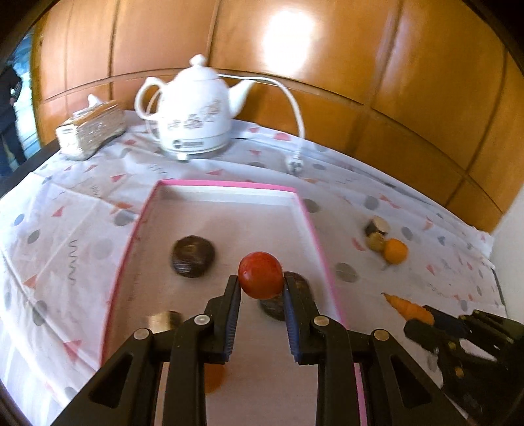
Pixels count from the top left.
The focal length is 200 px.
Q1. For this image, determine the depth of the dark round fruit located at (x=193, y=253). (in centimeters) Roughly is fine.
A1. 17

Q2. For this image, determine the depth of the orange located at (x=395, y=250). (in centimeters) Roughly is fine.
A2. 24

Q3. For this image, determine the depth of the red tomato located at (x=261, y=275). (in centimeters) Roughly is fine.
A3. 11

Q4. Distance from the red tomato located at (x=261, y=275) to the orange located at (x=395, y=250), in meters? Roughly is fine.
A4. 0.23

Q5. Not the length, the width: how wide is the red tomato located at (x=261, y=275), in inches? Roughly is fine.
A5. 1

